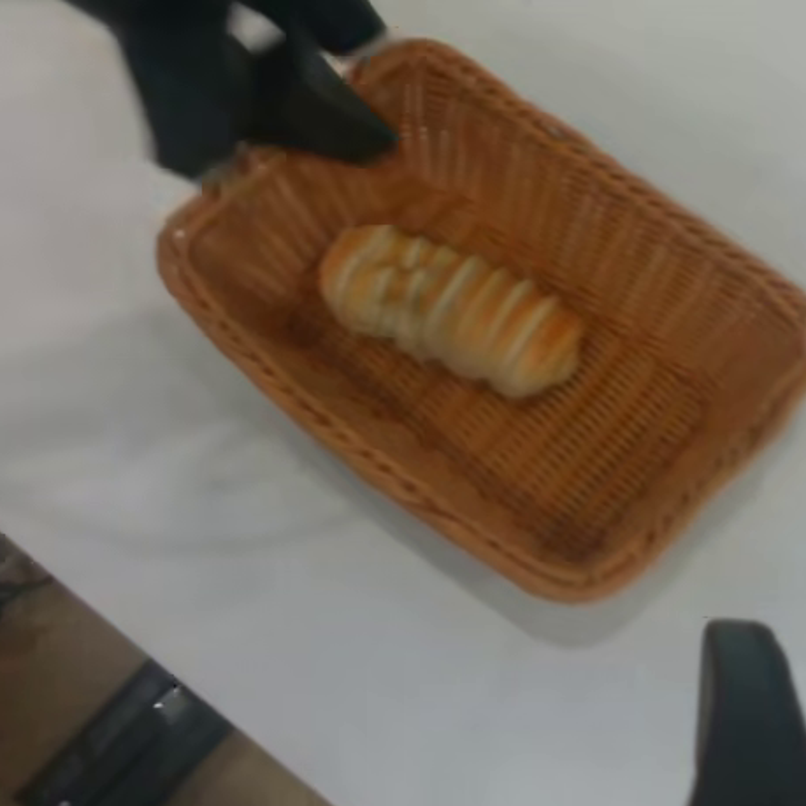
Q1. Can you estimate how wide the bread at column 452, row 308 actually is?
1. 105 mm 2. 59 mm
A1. 2.

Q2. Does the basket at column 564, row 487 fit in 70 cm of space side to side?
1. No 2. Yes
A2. 2.

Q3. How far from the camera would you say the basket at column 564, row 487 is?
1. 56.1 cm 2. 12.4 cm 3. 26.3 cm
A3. 1.

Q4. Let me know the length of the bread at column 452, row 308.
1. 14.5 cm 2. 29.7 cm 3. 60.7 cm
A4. 1.

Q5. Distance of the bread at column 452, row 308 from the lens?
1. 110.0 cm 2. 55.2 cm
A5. 2.

